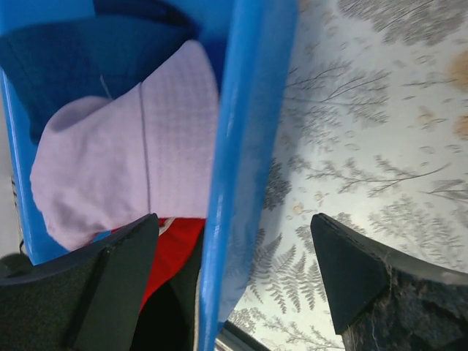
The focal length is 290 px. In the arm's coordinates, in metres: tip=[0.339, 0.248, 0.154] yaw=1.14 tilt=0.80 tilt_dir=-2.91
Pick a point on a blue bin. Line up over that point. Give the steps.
Blue bin: pixel (248, 146)
Going straight down, the gripper lands at: (321, 162)
Gap right in the picture ≈ -0.018 m
Gap up in the picture ≈ 0.028 m
Picture right, in the arm's axes = (cos(yaw), sin(yaw)) = (cos(1.14), sin(1.14)) = (0.418, 0.909)
Picture up, in the arm's axes = (-sin(yaw), cos(yaw)) = (-0.909, 0.418)
Move = gap right * picture right + gap up * picture up = -0.018 * (0.418, 0.909) + 0.028 * (-0.909, 0.418) = (-0.033, -0.005) m
Goal = tip + move = (0.339, 0.248) + (-0.033, -0.005) = (0.306, 0.243) m
Distance to move = sqrt((-0.033)^2 + (-0.005)^2) = 0.033 m
Lined up to begin with (within 0.02 m)? 0.033 >= 0.02, so no
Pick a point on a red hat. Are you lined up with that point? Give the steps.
Red hat: pixel (171, 249)
Going straight down, the gripper lands at: (321, 162)
Gap right in the picture ≈ -0.087 m
Gap up in the picture ≈ -0.064 m
Picture right, in the arm's axes = (cos(yaw), sin(yaw)) = (cos(1.14), sin(1.14)) = (0.418, 0.909)
Picture up, in the arm's axes = (-sin(yaw), cos(yaw)) = (-0.909, 0.418)
Move = gap right * picture right + gap up * picture up = -0.087 * (0.418, 0.909) + (-0.064) * (-0.909, 0.418) = (0.022, -0.106) m
Goal = tip + move = (0.339, 0.248) + (0.022, -0.106) = (0.361, 0.142) m
Distance to move = sqrt(0.022^2 + (-0.106)^2) = 0.108 m
Lined up (within 0.02 m)? 0.108 >= 0.02, so no
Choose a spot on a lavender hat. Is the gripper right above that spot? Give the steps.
Lavender hat: pixel (124, 161)
Going straight down, the gripper lands at: (321, 162)
Gap right in the picture ≈ -0.097 m
Gap up in the picture ≈ 0.016 m
Picture right, in the arm's axes = (cos(yaw), sin(yaw)) = (cos(1.14), sin(1.14)) = (0.418, 0.909)
Picture up, in the arm's axes = (-sin(yaw), cos(yaw)) = (-0.909, 0.418)
Move = gap right * picture right + gap up * picture up = -0.097 * (0.418, 0.909) + 0.016 * (-0.909, 0.418) = (-0.055, -0.081) m
Goal = tip + move = (0.339, 0.248) + (-0.055, -0.081) = (0.284, 0.167) m
Distance to move = sqrt((-0.055)^2 + (-0.081)^2) = 0.098 m
Lined up (within 0.02 m)? 0.098 >= 0.02, so no
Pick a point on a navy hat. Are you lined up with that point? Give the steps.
Navy hat: pixel (88, 66)
Going straight down, the gripper lands at: (321, 162)
Gap right in the picture ≈ -0.191 m
Gap up in the picture ≈ 0.087 m
Picture right, in the arm's axes = (cos(yaw), sin(yaw)) = (cos(1.14), sin(1.14)) = (0.418, 0.909)
Picture up, in the arm's axes = (-sin(yaw), cos(yaw)) = (-0.909, 0.418)
Move = gap right * picture right + gap up * picture up = -0.191 * (0.418, 0.909) + 0.087 * (-0.909, 0.418) = (-0.159, -0.137) m
Goal = tip + move = (0.339, 0.248) + (-0.159, -0.137) = (0.180, 0.111) m
Distance to move = sqrt((-0.159)^2 + (-0.137)^2) = 0.210 m
Lined up (within 0.02 m)? 0.210 >= 0.02, so no
